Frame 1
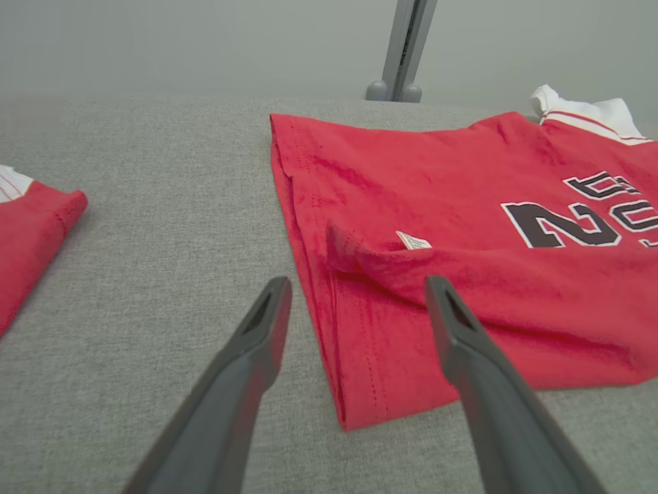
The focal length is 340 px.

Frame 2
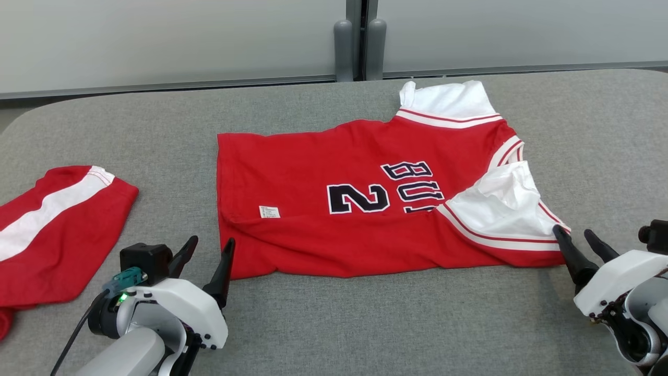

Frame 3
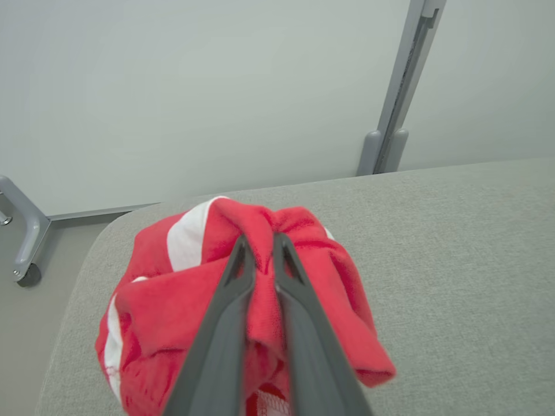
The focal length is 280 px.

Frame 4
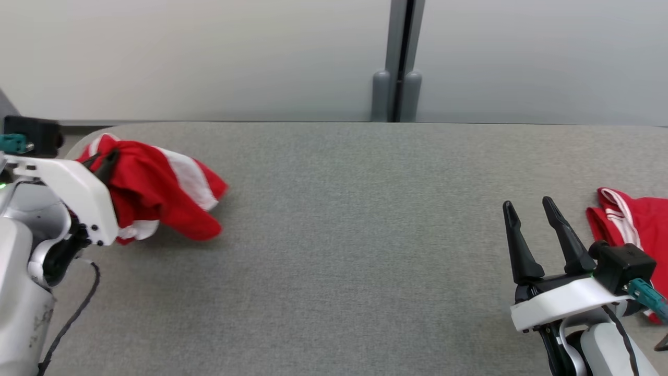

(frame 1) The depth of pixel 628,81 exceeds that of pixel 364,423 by 533 mm.
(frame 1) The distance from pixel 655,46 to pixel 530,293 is 843 mm.
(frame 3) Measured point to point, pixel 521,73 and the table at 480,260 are 590 mm apart.
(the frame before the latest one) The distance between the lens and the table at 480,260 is 306 mm.
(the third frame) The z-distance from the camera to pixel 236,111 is 611 mm.
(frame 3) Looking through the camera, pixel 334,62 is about 571 mm away.
